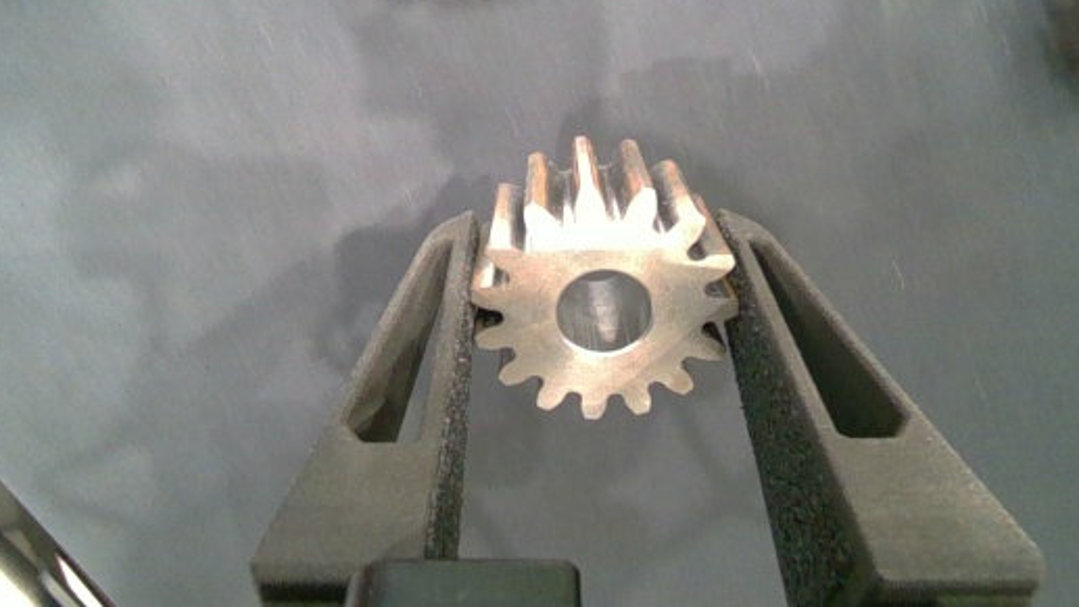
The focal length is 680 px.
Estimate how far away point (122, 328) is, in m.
0.195
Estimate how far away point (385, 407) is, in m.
0.082
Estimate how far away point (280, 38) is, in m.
0.170
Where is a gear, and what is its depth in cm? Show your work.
Position in the image: (608, 261)
Edges: (474, 278), (723, 278)
Size in the image = 723 - 474 = 249 px
Real size ≈ 3.7 cm
Depth = focal length · real size / size in the image = 680 · 3.7 / 249 = 10.1 cm
